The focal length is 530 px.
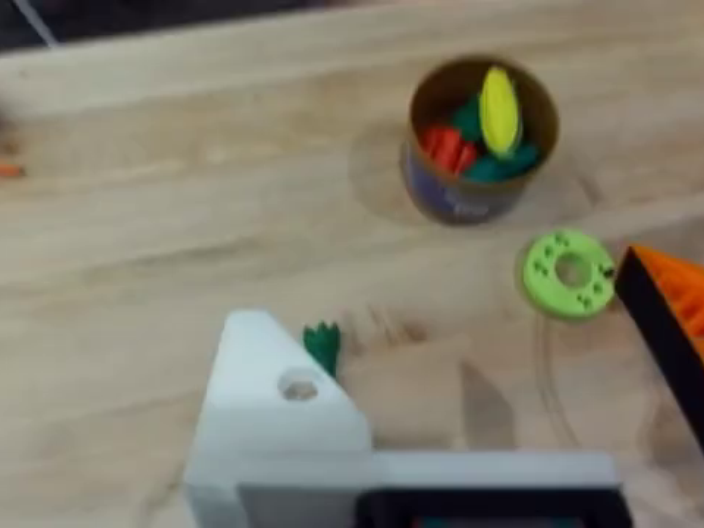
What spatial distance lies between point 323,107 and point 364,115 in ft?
0.167

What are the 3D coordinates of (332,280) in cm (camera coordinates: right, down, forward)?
(-2.0, 1.8, 55.7)

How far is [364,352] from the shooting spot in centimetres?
52.3

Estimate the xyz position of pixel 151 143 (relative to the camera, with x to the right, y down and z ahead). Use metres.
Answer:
(-0.231, -0.140, 0.626)

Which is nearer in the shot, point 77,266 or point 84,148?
point 77,266

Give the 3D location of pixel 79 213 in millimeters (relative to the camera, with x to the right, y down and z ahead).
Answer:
(-290, -54, 580)

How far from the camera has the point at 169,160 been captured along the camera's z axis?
0.617 metres

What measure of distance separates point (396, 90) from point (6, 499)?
584 mm

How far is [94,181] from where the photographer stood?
599 millimetres

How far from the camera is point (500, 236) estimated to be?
588 millimetres

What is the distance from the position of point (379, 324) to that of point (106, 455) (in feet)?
0.896

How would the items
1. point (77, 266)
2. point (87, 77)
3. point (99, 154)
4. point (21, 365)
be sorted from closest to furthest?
point (21, 365) → point (77, 266) → point (99, 154) → point (87, 77)

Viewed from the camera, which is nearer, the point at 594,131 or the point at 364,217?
the point at 364,217

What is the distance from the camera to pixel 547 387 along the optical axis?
512mm

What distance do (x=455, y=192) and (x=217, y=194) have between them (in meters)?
0.268

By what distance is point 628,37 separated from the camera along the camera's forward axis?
2.407ft

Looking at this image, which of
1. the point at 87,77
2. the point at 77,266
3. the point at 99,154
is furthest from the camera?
the point at 87,77

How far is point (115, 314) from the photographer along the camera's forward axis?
0.530m

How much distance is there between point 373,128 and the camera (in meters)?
0.653

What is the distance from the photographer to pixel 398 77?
681 millimetres

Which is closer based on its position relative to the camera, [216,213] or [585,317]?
[585,317]

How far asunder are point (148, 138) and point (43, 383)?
0.949ft

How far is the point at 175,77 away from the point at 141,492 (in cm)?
47.4
